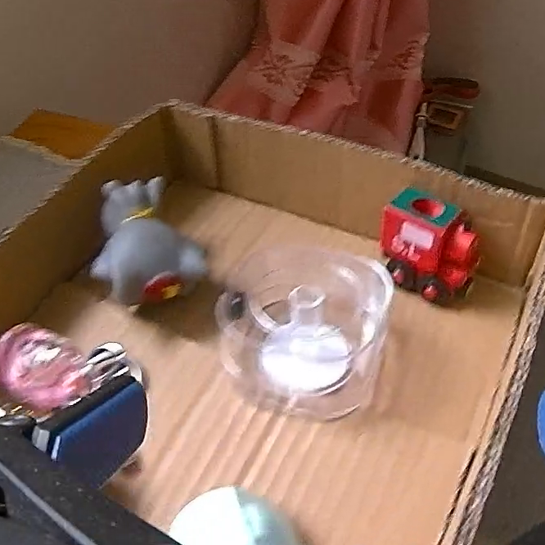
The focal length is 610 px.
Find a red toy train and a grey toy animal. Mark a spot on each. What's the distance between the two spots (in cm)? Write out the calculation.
Red toy train: pixel (427, 239), depth: about 30.9 cm
Grey toy animal: pixel (145, 261), depth: about 29.0 cm
Offset in the image plane: about 14.1 cm
Depth offset = 30.9 - 29.0 = 1.9 cm
Straight-line distance = sqrt(offset in the image plane^2 + depth offset^2) = sqrt(14.1^2 + 1.9^2) = 14.2 cm
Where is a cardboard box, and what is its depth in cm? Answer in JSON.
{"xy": [399, 475], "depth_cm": 25.5}
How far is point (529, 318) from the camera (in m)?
0.251
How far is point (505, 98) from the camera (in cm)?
112.2
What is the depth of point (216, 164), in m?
0.380
